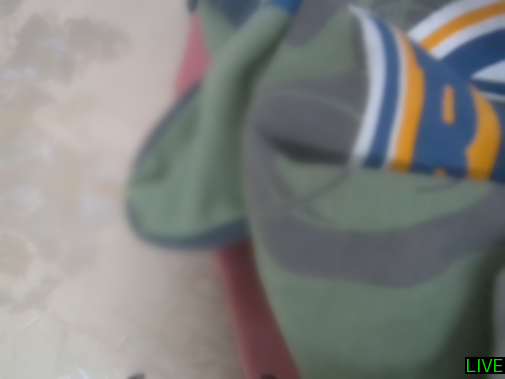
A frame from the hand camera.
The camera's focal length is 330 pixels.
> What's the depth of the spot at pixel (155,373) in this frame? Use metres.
0.138 metres
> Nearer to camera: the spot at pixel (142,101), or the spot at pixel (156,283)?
the spot at pixel (156,283)
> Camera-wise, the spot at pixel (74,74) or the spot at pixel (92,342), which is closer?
the spot at pixel (92,342)
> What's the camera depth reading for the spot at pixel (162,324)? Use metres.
0.144 metres
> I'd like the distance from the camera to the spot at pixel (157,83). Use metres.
0.174 metres
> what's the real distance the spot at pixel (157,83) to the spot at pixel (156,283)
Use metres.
0.096 metres
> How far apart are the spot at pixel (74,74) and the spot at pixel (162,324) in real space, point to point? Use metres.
0.128 metres
